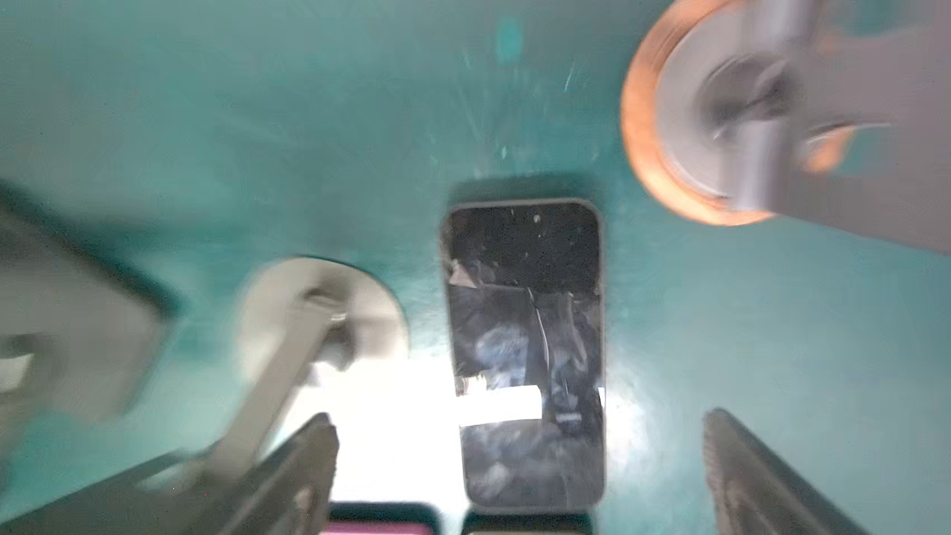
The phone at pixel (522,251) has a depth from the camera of 17.9 centimetres.
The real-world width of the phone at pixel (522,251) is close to 7.4 centimetres.
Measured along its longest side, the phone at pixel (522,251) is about 15.6 centimetres.
